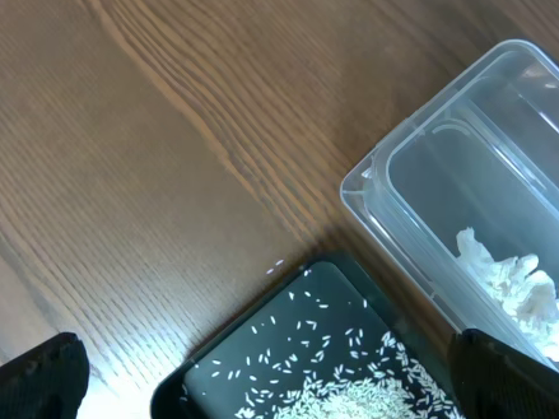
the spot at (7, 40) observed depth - 36 centimetres
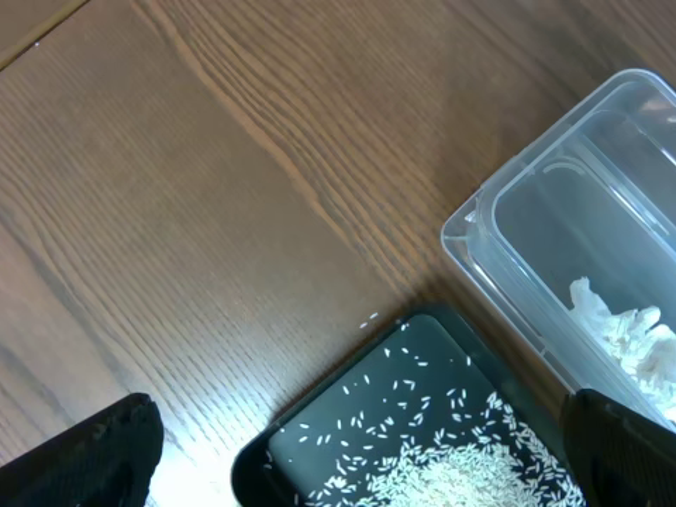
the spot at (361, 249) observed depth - 35 centimetres
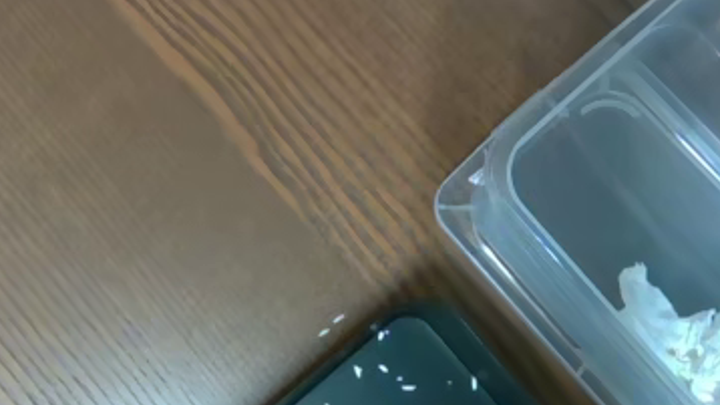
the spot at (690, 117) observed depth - 37 centimetres
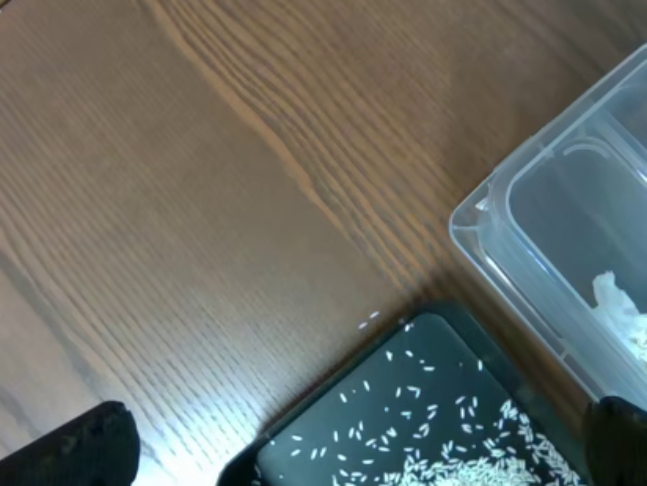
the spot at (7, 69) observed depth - 39 centimetres
